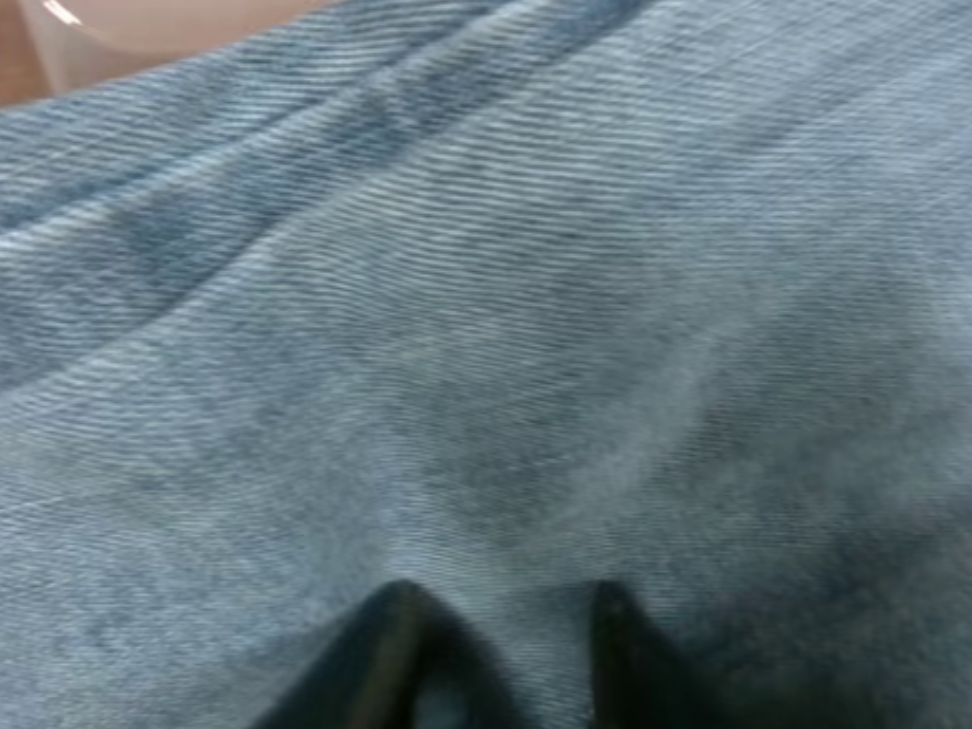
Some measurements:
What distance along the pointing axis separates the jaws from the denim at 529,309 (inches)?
1
